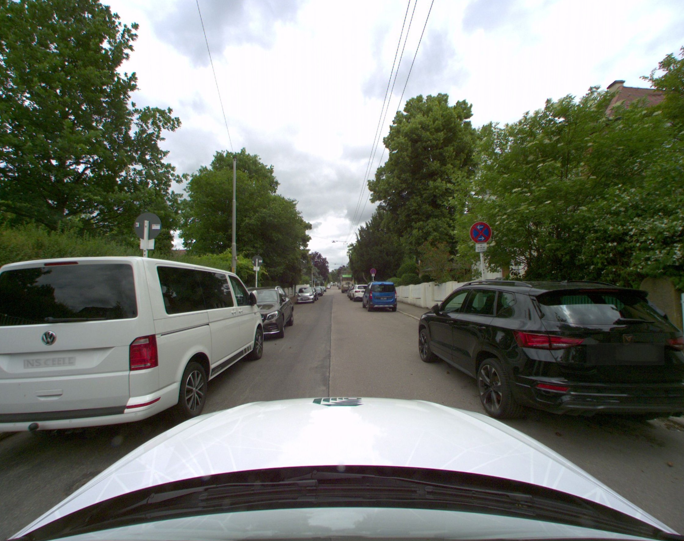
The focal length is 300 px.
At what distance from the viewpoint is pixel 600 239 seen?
6.61 meters

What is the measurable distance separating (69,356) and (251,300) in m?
3.54

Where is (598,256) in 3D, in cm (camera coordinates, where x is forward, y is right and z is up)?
(652, 542, 28)

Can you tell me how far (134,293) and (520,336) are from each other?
12.8ft

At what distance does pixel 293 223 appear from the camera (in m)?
22.6

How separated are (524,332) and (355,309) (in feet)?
53.2

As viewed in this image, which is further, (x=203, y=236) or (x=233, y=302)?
(x=203, y=236)

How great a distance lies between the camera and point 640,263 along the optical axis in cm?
558

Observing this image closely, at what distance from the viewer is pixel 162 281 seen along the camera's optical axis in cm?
309

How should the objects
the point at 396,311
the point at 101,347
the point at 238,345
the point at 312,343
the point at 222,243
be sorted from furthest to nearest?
the point at 222,243 > the point at 396,311 > the point at 312,343 > the point at 238,345 > the point at 101,347

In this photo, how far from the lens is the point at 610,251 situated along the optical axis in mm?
6326

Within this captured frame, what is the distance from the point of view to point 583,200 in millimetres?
8084

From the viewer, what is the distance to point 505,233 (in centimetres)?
915

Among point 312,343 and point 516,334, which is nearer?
point 516,334

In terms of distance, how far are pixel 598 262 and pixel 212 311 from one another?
7804 millimetres

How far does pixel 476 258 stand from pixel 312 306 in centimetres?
1521

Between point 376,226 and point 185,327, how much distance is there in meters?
41.3

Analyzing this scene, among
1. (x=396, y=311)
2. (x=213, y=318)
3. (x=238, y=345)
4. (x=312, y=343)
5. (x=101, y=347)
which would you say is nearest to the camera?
(x=101, y=347)

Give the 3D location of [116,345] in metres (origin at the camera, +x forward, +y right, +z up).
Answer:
(2.75, -2.17, -0.71)

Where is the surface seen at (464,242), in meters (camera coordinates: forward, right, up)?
(10.04, 4.00, 0.89)

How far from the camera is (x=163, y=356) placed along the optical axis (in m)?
2.96

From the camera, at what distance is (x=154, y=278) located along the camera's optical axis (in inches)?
123

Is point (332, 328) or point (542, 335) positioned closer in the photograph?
point (542, 335)
